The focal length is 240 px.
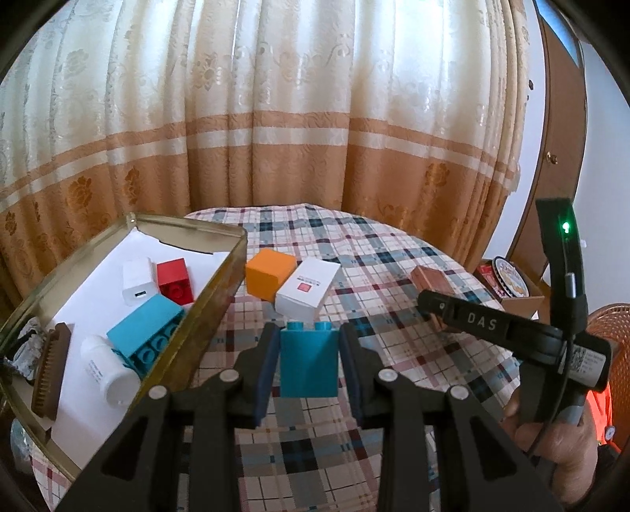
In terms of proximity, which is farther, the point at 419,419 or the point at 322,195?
the point at 322,195

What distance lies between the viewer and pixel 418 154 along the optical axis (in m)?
0.514

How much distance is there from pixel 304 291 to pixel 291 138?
1.083 feet

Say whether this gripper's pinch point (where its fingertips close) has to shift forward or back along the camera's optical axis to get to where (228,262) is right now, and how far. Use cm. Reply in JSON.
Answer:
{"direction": "forward", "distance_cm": 8.3}

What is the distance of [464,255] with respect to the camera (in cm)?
66.5

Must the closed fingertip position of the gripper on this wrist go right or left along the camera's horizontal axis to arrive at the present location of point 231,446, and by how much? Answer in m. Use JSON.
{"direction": "left", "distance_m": 0.020}

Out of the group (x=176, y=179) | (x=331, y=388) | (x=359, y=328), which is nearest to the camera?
(x=331, y=388)

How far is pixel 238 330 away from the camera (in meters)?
0.211

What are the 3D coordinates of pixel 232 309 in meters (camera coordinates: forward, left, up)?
(0.232, 0.076, -0.040)

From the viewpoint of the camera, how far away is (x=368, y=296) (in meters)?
0.264

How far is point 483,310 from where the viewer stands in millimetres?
110

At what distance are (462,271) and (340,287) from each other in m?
0.193

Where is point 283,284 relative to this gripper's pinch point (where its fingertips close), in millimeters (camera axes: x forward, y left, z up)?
(103, 24, 20)

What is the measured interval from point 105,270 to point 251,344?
214mm

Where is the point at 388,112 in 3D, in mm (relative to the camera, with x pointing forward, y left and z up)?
(409, -169, 331)

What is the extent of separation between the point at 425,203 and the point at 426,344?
0.595 m

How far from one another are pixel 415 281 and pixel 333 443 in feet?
0.540

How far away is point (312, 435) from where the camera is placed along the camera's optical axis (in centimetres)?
13.8

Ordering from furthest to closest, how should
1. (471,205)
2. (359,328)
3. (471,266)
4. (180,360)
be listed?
1. (471,266)
2. (471,205)
3. (359,328)
4. (180,360)

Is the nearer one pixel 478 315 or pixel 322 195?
pixel 478 315

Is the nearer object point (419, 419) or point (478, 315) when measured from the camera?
point (419, 419)

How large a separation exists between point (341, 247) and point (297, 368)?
0.245 meters

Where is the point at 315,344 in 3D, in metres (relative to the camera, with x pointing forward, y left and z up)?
(0.113, -0.004, -0.036)

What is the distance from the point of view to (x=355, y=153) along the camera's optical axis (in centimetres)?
47.3

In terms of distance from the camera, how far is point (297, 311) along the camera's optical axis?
0.717 feet

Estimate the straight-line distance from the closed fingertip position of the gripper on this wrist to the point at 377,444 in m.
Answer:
0.101

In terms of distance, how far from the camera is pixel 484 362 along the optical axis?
0.178 meters
